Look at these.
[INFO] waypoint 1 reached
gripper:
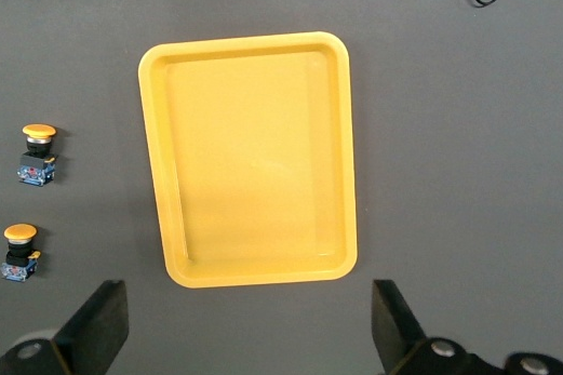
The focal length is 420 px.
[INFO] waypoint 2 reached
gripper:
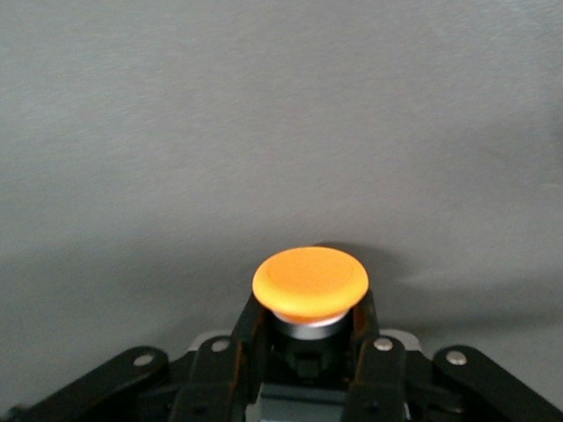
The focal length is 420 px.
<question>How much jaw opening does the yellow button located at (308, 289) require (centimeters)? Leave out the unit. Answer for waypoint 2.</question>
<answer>3.8</answer>
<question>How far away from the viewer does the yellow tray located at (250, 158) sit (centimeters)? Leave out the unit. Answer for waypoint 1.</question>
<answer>57.3</answer>
